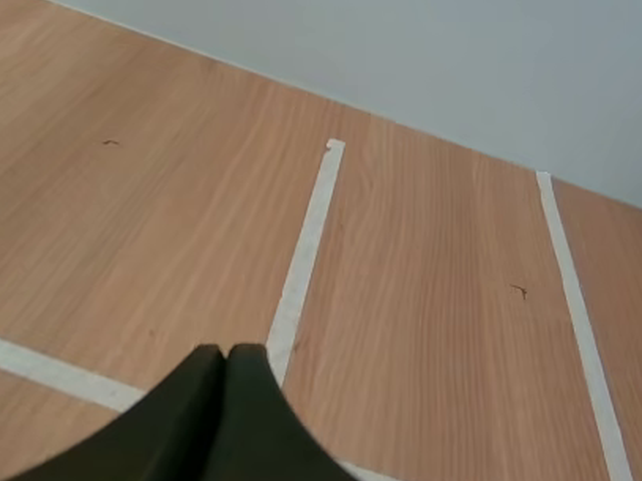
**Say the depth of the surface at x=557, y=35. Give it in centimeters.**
Depth: 41.7 centimeters.

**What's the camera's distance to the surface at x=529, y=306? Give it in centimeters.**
Its depth is about 35.9 centimeters.

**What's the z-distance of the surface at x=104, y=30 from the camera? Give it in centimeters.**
I'd say 44.8 centimeters.

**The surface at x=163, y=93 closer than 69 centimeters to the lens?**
Yes.

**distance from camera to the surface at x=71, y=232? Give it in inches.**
Depth: 11.5 inches.

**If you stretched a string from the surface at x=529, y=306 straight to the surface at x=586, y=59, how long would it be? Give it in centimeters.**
18.9 centimeters or so.

